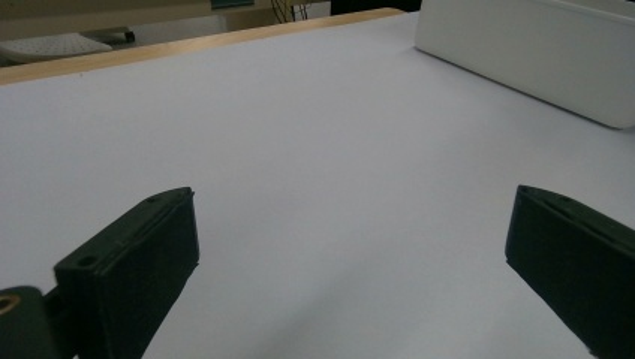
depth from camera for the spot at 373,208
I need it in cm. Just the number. 21.2
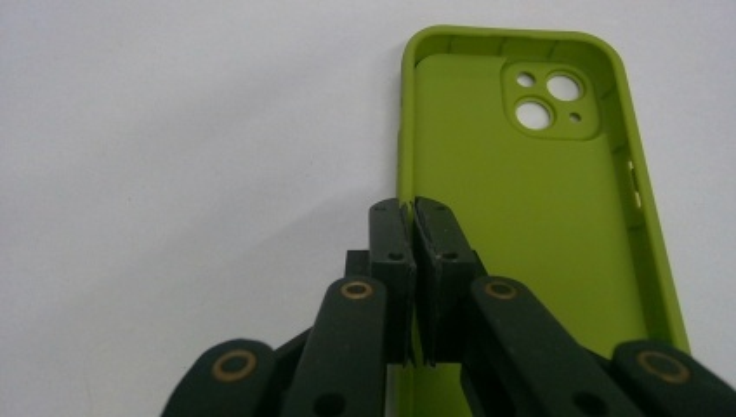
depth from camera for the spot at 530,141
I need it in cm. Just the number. 12.3
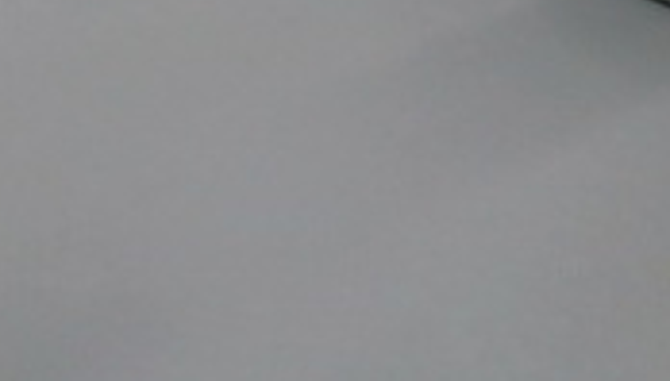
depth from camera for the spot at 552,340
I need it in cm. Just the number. 22.2
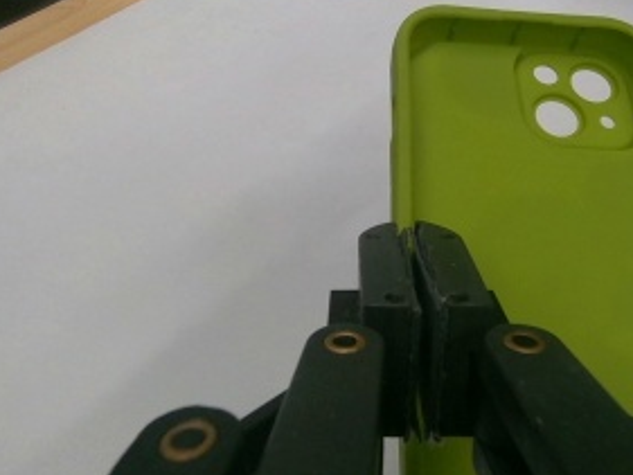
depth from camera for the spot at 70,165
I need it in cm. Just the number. 28.3
